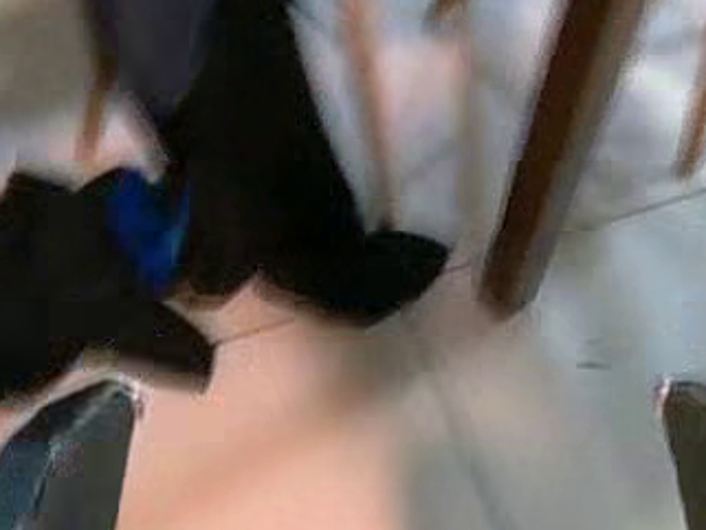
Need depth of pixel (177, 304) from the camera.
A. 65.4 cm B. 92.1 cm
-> B
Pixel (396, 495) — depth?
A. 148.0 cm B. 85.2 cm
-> B
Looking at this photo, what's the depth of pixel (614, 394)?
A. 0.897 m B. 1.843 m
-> A
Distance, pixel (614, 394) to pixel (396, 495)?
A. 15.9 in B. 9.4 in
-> B
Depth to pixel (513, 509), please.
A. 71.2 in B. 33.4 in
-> B
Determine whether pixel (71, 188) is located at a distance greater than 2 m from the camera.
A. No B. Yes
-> A
